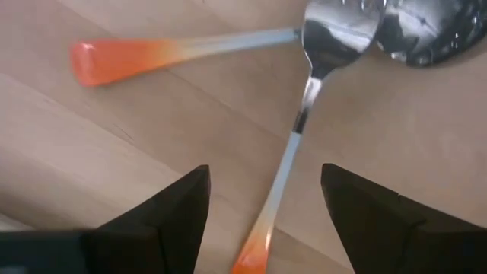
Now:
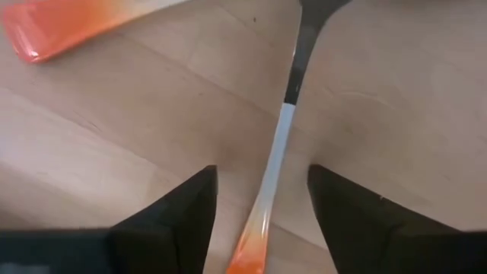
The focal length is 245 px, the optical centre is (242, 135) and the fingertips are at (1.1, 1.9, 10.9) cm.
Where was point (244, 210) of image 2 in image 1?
[251, 215]
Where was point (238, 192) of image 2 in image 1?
[248, 201]
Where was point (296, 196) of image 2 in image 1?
[297, 205]
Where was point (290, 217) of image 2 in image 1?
[290, 221]
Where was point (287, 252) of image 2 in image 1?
[287, 253]
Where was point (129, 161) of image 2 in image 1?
[151, 166]
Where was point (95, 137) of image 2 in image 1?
[129, 146]
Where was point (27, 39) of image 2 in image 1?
[88, 68]
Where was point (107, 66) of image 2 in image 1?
[152, 93]
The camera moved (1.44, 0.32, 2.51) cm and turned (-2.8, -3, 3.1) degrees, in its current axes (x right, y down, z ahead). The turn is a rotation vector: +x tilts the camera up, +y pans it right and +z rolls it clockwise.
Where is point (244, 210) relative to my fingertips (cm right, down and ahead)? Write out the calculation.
In image 1: (251, 215)
Lens distortion: small
Without the rotation = (251, 215) rotated by (2.8, 3, -3.1) degrees = (268, 201)
Shift in x = 268 - 244 = 24 px
Pixels from centre = 268 - 242 = 26 px
Depth = (focal length * move right - pixels from centre * move ahead) / shift = (245 * 1.44 - 26 * 2.51) / 24 = (352.8 - 65.26) / 24 = 287.54 / 24 = 12.0 cm
Right of the camera = (x - centre x) * depth / focal length = (244 - 242) * 12.0 / 245 = 0.1 cm
Down from the camera = (y - centre y) * depth / focal length = (210 - 135) * 12.0 / 245 = 3.7 cm
Offset = (right, down, depth) - fingertips = (0.1, 3.7, 12.0) - (1.1, 1.9, 10.9) = (-1.0, 1.8, 1.1) cm
Between the fingers? no
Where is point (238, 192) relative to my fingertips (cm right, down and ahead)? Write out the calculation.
In image 1: (248, 201)
Lens distortion: small
Without the rotation = (248, 201) rotated by (2.8, 3, -3.1) degrees = (264, 188)
Shift in x = 264 - 238 = 26 px
Pixels from centre = 264 - 242 = 22 px
Depth = (focal length * move right - pixels from centre * move ahead) / shift = (245 * 1.44 - 22 * 2.51) / 26 = (352.8 - 55.22) / 26 = 297.58 / 26 = 11.4 cm
Right of the camera = (x - centre x) * depth / focal length = (238 - 242) * 11.4 / 245 = -0.2 cm
Down from the camera = (y - centre y) * depth / focal length = (192 - 135) * 11.4 / 245 = 2.7 cm
Offset = (right, down, depth) - fingertips = (-0.2, 2.7, 11.4) - (1.1, 1.9, 10.9) = (-1.3, 0.8, 0.5) cm
Between the fingers? maybe
